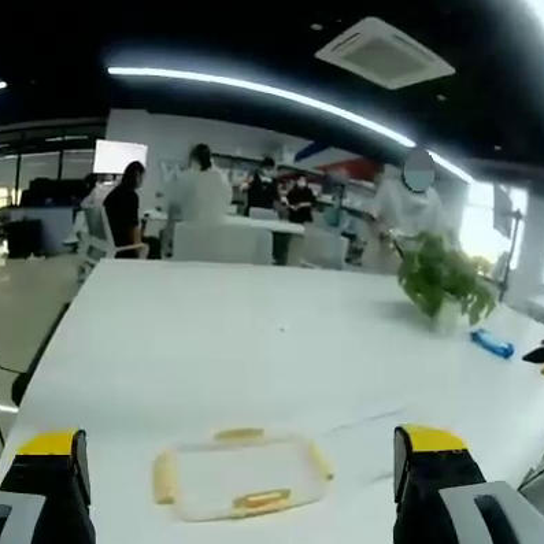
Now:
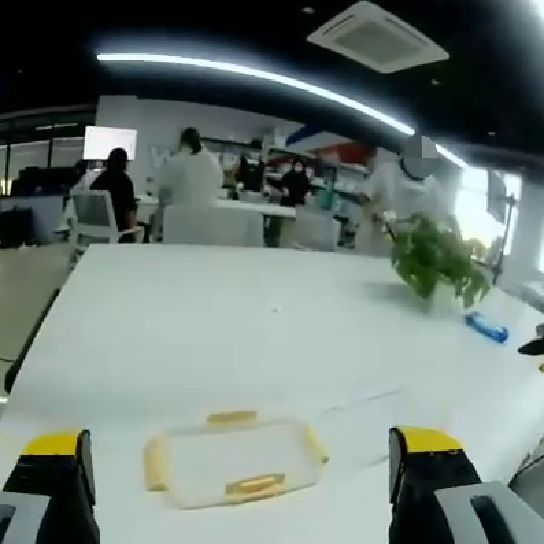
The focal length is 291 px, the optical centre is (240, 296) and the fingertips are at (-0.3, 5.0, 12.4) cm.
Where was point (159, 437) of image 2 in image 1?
[168, 453]
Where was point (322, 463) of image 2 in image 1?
[327, 480]
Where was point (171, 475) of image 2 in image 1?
[179, 489]
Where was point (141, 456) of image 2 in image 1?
[150, 471]
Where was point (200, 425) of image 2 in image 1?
[208, 442]
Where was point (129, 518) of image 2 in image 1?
[136, 528]
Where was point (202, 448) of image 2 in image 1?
[209, 464]
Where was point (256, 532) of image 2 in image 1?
out of view
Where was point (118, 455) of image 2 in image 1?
[126, 468]
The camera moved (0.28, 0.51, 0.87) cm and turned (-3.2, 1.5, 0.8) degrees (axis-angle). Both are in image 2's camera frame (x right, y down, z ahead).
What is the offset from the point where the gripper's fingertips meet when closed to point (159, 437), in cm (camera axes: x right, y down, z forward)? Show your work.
In image 1: (168, 453)
Lens distortion: too large to triangulate
Estimated depth ≈ 30.0 cm
Right of the camera ≈ -9.4 cm
Down from the camera ≈ 16.4 cm
From the fingertips = (right, down, depth) - fingertips = (-9.4, 16.4, 30.0) - (-0.3, 5.0, 12.4) = (-9.1, 11.4, 17.6) cm
If I closed now, would that point be between the fingertips? no
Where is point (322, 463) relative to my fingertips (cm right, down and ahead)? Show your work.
In image 1: (327, 480)
Lens distortion: too large to triangulate
Estimated depth ≈ 29.0 cm
Right of the camera ≈ 9.6 cm
Down from the camera ≈ 19.6 cm
From the fingertips = (right, down, depth) - fingertips = (9.6, 19.6, 29.0) - (-0.3, 5.0, 12.4) = (9.9, 14.6, 16.6) cm
If I closed now, would that point be between the fingertips? no
